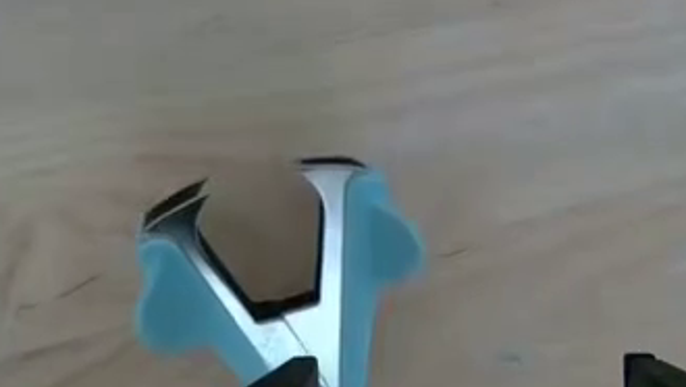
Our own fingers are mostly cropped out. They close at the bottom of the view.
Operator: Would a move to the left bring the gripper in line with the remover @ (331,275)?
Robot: Yes.
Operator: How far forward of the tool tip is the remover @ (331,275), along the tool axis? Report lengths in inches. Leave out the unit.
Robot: 0.8
